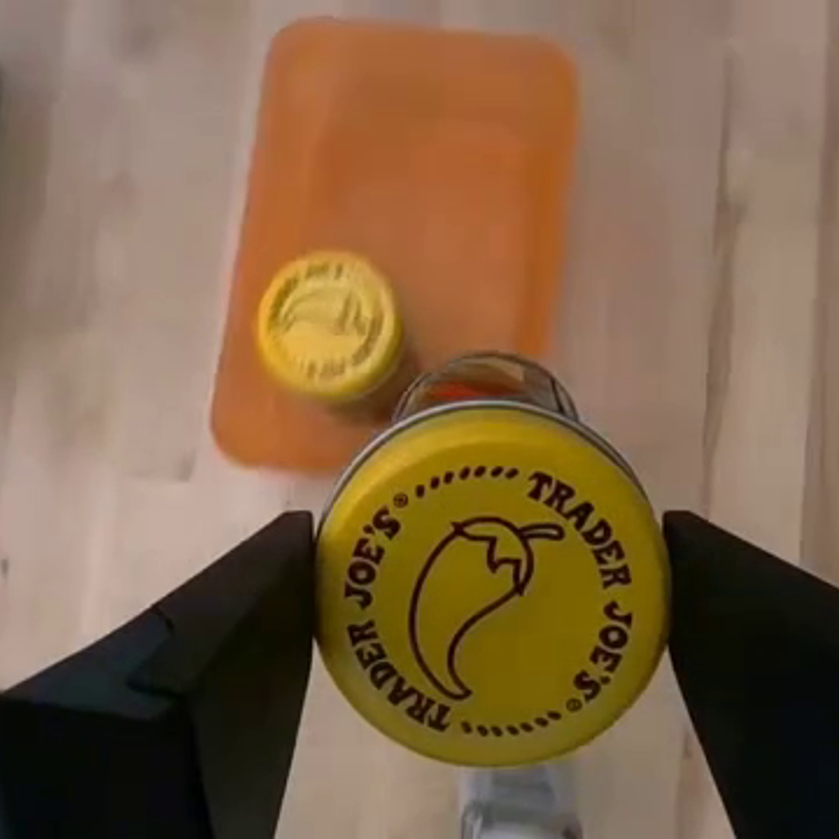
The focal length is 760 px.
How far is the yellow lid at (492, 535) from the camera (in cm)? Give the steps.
True size ≈ 4.8 cm
Edge pixels: (492, 406), (492, 765)
Size in the image = 765 - 406 = 359 px
Depth = focal length * true size / size in the image = 760 * 4.8 / 359 = 10.2 cm
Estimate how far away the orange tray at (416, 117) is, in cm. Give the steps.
True size ≈ 15.2 cm
Edge pixels: (244, 229), (557, 277)
Size in the image = sqrt((557 - 244)^2 + (277 - 229)^2) = 317 px
Depth = focal length * true size / size in the image = 760 * 15.2 / 317 = 36.4 cm
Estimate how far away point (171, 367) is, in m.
0.36
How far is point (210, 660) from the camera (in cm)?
6.5
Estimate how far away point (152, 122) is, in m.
0.37
